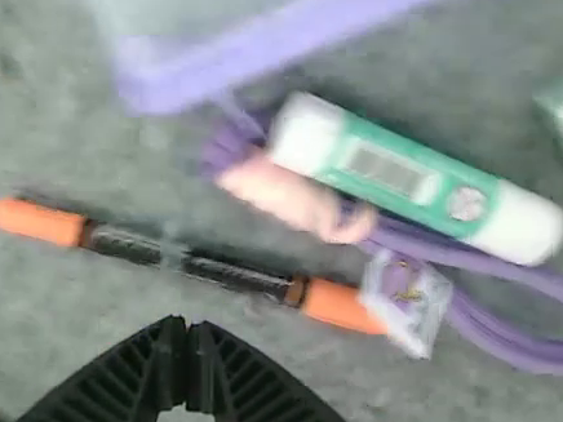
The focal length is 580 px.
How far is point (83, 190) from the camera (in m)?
0.181
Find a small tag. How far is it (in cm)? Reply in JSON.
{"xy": [404, 292], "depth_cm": 18.1}
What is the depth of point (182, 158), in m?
0.174
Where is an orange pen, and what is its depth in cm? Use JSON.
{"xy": [323, 300], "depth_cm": 18.1}
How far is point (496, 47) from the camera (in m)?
0.154
